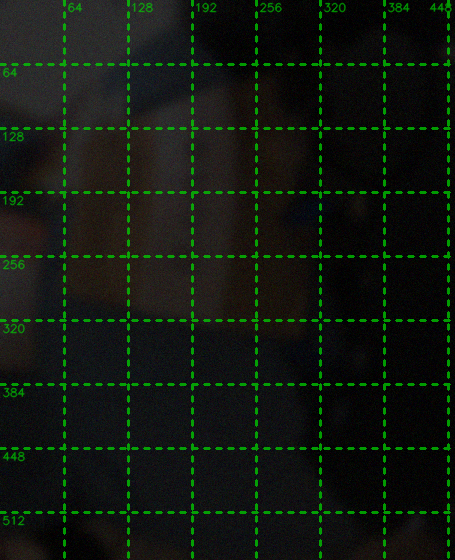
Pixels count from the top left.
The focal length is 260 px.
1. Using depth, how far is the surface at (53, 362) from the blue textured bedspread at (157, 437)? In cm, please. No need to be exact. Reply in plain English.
Best guess: 18 cm.
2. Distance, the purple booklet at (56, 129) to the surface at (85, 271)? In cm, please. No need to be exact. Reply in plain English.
That's roughly 34 cm.
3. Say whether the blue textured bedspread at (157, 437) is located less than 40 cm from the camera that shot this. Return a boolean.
True
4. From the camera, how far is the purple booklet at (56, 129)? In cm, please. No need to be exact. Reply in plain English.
Depth: 38 cm.
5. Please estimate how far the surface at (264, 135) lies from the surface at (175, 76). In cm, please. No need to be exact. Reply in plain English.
approx 21 cm
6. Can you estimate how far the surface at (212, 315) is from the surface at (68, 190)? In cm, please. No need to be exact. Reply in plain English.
Approximately 29 cm.
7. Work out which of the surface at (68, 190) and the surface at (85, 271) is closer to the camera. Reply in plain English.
It looks like the surface at (85, 271) is nearer.
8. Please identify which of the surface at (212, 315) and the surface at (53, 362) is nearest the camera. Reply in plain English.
The surface at (212, 315) is closer.
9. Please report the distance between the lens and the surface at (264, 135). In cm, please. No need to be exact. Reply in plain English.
The camera is 20 cm from the surface at (264, 135).
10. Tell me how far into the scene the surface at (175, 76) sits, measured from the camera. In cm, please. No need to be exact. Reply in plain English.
The depth is 28 cm.
